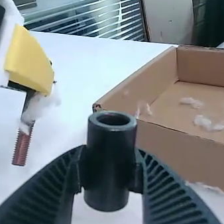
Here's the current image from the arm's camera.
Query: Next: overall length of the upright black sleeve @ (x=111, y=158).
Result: About 4.2 cm.
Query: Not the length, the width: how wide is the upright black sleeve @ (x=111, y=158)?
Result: About 2.1 cm.
